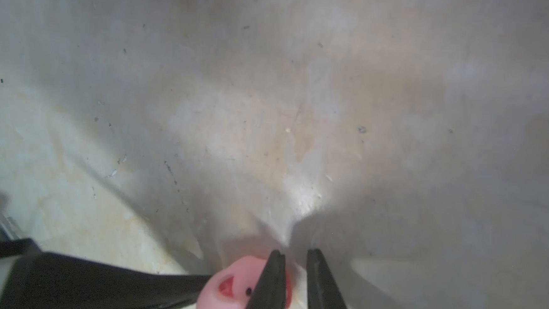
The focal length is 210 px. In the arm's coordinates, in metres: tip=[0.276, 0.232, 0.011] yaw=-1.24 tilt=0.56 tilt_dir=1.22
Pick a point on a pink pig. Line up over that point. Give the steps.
Pink pig: pixel (226, 293)
Where the gripper would land: (309, 251)
Offset right in the picture ≈ -0.030 m
Offset up in the picture ≈ -0.014 m
Picture right, in the arm's axes = (cos(yaw), sin(yaw)) = (cos(-1.24), sin(-1.24)) = (0.325, -0.946)
Picture up, in the arm's axes = (-sin(yaw), cos(yaw)) = (0.946, 0.325)
Move = offset right · picture right + offset up · picture up = -0.030 · (0.325, -0.946) + (-0.014) · (0.946, 0.325) = (-0.023, 0.024) m
Goal = tip + move = (0.276, 0.232) + (-0.023, 0.024) = (0.253, 0.256) m
Distance to move = √((-0.023)² + 0.024²) = 0.033 m
Lined up before moving (within 0.02 m)? 0.033 ≥ 0.02, so no
